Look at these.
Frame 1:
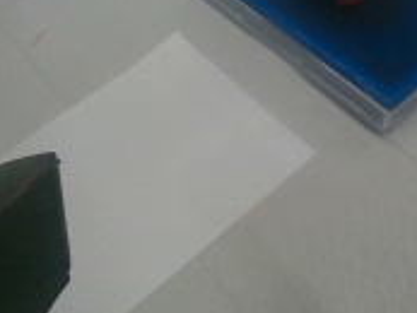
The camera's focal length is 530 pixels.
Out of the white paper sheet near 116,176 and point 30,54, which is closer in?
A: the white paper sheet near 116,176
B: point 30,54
A
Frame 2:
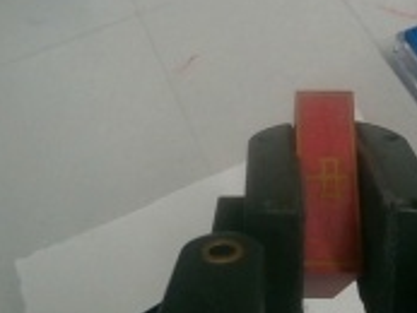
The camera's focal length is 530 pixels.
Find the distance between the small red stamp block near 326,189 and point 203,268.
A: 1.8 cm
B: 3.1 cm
B
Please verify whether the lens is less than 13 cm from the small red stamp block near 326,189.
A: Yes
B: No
A
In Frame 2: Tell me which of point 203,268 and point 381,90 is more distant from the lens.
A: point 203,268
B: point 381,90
B
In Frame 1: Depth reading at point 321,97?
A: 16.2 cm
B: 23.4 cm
B
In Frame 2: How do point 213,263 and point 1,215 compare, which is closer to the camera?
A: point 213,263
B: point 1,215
A
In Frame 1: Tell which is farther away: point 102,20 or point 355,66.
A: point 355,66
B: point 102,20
B
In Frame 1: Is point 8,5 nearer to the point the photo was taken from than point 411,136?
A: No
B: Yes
A
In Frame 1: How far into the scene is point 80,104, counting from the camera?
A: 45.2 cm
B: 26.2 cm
B
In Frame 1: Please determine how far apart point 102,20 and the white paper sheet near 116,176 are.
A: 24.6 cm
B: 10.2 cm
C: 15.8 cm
B
